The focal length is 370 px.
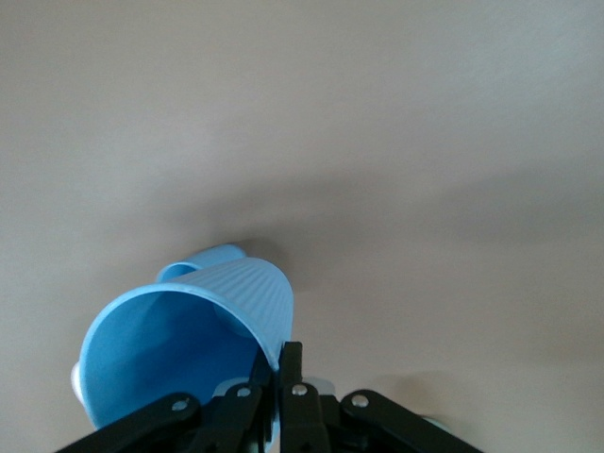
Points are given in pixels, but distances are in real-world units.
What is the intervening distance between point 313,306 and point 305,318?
0.94 inches

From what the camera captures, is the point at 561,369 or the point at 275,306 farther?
the point at 561,369

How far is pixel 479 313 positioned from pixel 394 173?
0.659ft

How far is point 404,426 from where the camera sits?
0.317 feet

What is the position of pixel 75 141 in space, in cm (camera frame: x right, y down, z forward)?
(-32.2, -12.2, 51.0)

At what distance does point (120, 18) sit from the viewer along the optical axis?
1.464ft

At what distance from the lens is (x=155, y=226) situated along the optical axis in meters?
0.520

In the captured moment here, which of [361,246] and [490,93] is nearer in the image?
[490,93]

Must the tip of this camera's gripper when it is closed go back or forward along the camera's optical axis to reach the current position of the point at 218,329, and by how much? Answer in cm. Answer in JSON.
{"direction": "forward", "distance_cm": 7.3}

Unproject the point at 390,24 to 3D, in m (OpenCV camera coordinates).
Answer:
(0.089, -0.212, 0.377)

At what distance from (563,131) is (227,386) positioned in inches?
15.64

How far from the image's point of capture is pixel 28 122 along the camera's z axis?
0.519 meters

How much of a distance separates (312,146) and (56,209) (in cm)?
41.0

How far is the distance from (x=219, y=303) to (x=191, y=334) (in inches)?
3.51

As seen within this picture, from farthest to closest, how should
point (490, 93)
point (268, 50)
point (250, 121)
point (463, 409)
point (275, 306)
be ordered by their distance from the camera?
point (463, 409), point (250, 121), point (268, 50), point (490, 93), point (275, 306)

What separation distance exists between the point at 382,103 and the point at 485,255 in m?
0.209

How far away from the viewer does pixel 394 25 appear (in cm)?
37.7

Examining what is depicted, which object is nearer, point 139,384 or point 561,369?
point 139,384

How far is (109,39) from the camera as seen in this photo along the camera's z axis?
0.457m

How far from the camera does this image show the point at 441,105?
38.7cm

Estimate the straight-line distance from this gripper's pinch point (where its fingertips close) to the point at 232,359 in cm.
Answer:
7.1

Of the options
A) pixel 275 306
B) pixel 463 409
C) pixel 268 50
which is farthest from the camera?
pixel 463 409

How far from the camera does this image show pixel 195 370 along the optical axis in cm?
20.2

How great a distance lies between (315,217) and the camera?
1.505 ft

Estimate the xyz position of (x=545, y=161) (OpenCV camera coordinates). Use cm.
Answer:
(25.0, -6.9, 37.7)

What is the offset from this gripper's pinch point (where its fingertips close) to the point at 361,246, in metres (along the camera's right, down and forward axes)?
(0.082, -0.036, 0.291)

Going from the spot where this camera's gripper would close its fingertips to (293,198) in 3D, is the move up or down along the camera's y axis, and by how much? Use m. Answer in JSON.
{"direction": "up", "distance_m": 0.097}
